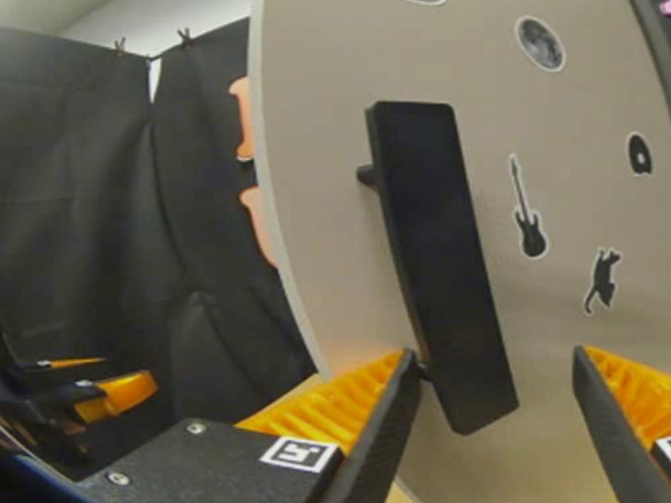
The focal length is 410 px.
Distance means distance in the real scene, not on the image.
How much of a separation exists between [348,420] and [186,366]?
1299 mm

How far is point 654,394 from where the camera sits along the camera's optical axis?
3.38 inches

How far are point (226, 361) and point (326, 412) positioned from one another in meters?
1.220

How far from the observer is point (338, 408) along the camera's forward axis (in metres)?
0.117

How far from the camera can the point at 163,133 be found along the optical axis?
1006mm

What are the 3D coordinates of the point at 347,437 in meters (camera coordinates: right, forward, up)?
(-0.002, 0.097, -0.056)

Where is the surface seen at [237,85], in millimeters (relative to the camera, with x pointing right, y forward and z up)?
(-311, 1010, 487)

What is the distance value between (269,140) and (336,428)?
0.334 feet

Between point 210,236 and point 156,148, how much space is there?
320 mm

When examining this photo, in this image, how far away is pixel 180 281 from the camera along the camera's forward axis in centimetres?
113.6

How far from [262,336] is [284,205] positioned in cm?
113.7

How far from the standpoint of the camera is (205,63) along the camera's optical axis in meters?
0.980

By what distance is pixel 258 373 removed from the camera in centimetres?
124.5

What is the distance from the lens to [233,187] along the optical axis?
1.085 metres

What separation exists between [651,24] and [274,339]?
3.998 feet

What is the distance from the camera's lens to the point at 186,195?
1.064 meters

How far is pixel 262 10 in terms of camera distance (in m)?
0.128

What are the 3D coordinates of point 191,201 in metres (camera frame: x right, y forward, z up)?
(-0.418, 1.069, 0.139)
